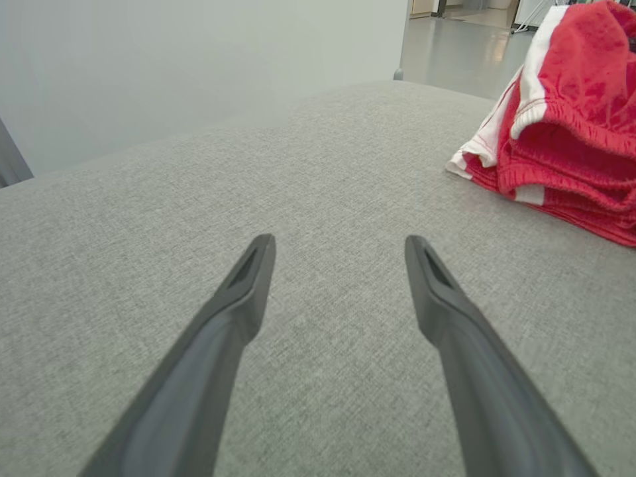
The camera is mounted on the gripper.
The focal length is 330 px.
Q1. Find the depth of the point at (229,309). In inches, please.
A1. Approx. 2.9 inches.

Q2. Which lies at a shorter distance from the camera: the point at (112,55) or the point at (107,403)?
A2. The point at (107,403).

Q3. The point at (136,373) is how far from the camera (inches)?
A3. Approx. 4.9 inches.

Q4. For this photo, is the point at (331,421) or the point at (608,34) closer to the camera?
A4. The point at (331,421).

